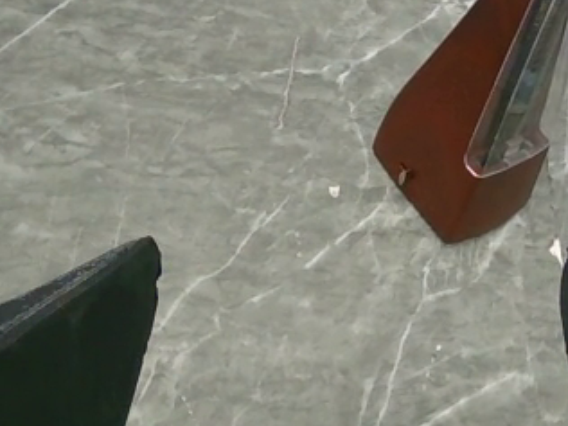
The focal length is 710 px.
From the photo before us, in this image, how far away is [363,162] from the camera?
535 millimetres

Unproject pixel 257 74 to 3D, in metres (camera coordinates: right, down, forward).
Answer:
(-0.020, -0.111, 0.568)

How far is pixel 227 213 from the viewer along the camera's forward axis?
1.613 feet

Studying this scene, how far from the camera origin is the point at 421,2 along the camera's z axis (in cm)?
65.7

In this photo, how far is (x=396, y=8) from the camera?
25.38 inches

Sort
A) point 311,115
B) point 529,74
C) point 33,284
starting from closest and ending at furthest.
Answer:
1. point 529,74
2. point 33,284
3. point 311,115

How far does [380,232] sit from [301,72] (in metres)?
0.158

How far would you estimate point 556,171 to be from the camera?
56.5 centimetres

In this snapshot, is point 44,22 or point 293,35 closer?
point 44,22

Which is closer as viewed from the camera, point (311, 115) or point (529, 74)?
point (529, 74)

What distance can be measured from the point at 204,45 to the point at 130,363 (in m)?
0.463

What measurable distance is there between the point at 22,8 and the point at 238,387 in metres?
0.340

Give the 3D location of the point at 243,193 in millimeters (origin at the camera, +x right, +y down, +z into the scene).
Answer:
(-27, -14, 503)

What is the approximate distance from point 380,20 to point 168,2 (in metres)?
0.186

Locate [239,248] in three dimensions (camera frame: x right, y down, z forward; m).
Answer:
(-0.028, 0.023, 0.478)

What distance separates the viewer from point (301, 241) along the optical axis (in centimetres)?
48.9

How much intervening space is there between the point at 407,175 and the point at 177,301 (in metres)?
0.186

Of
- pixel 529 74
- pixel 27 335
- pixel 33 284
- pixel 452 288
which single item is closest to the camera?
pixel 27 335

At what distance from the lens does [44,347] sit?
0.108 meters

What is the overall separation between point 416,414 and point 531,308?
12.3 centimetres

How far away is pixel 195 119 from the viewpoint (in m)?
0.531

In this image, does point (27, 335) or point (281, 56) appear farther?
point (281, 56)

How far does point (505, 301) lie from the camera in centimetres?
48.8
